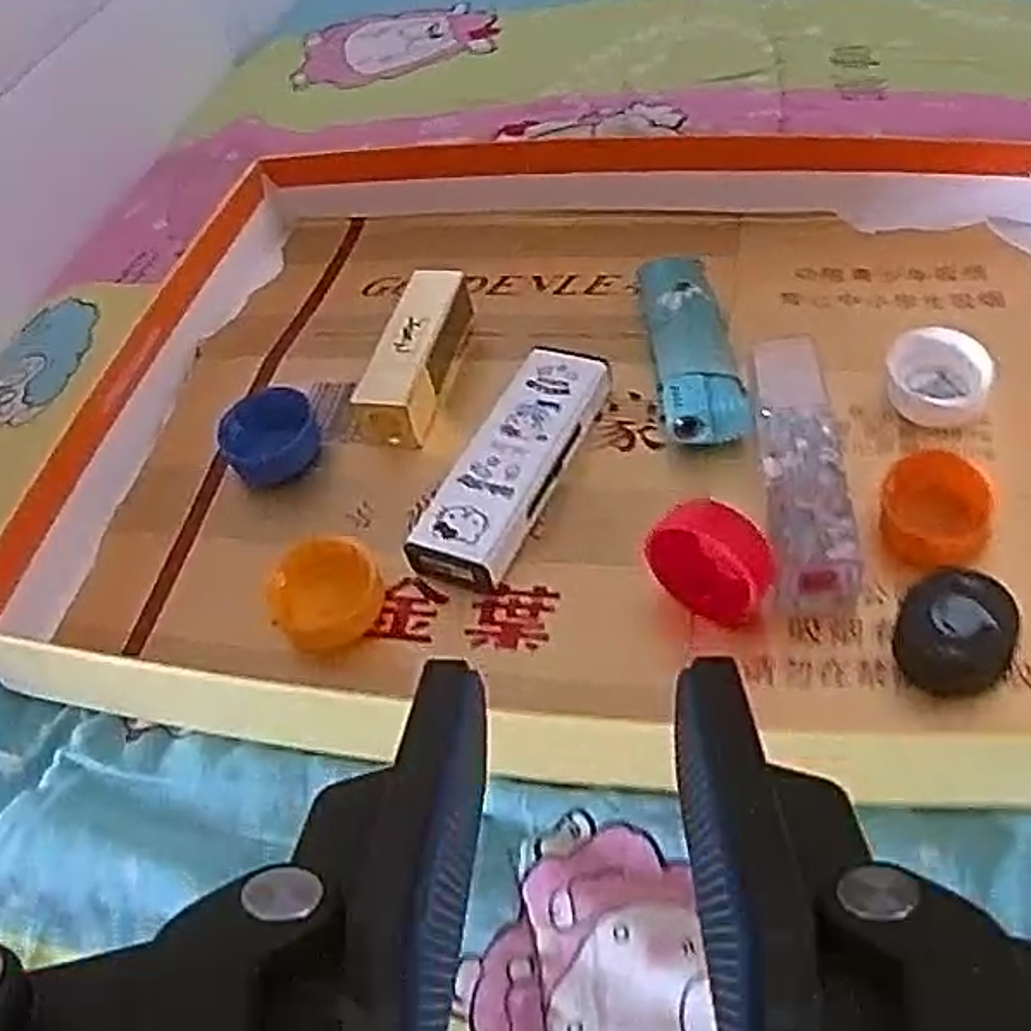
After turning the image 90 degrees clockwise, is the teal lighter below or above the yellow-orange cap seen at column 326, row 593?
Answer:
Below.
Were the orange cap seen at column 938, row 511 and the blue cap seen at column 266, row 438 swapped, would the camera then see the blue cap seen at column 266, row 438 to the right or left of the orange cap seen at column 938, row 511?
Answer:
Right.
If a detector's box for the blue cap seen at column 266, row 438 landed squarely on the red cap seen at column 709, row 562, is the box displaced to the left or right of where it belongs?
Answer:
Right.
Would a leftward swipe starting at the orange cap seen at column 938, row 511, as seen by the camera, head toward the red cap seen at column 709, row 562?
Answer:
Yes.
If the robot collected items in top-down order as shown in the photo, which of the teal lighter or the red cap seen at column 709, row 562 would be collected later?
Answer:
The red cap.
